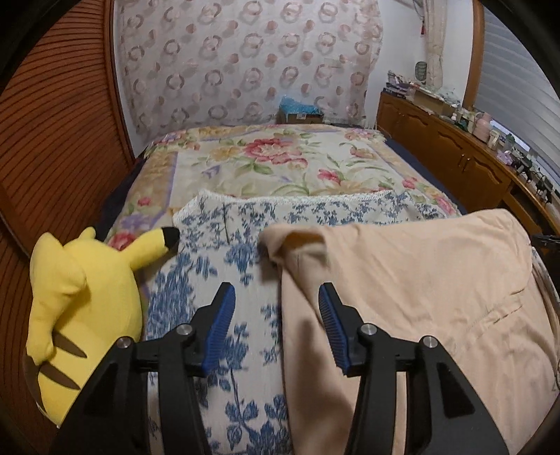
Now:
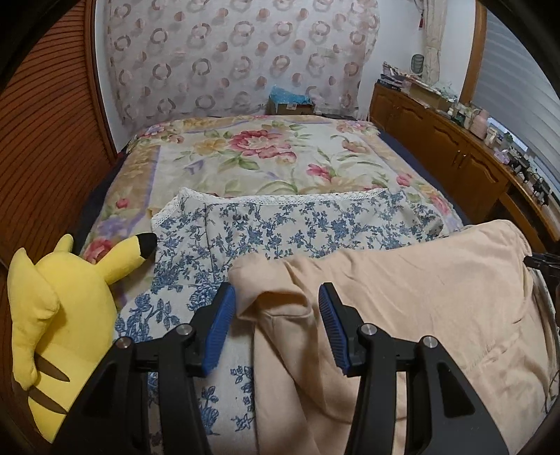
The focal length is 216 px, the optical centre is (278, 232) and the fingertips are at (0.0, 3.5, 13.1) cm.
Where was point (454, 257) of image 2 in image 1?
[452, 237]
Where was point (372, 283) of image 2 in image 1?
[376, 260]
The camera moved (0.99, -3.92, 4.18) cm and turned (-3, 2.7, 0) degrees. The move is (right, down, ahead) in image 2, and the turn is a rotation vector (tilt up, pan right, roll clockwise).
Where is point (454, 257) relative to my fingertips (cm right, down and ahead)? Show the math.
Match in image 1: (452, 237)
Lens distortion: too large to triangulate
Estimated depth ≈ 18.5 cm
Right of the camera ≈ 20.4 cm
Down from the camera ≈ 2.9 cm
Offset = (right, down, depth) − fingertips = (20.4, 2.9, 18.5) − (0.0, 3.5, 13.1) = (20.4, -0.6, 5.4) cm
Is that point where the fingertips would close? no
